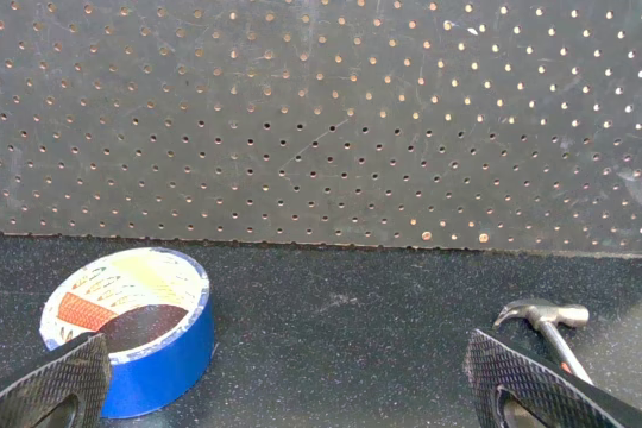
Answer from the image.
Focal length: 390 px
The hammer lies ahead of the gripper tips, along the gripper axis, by 13.9 cm.
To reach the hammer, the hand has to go right.
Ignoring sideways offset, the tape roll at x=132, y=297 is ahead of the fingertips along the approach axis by 13.6 cm.
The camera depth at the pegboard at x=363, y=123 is 30.2 cm.
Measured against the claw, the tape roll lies left.
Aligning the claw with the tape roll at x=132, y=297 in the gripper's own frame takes 11.0 cm to the left and 10.3 cm down.
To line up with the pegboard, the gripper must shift right.
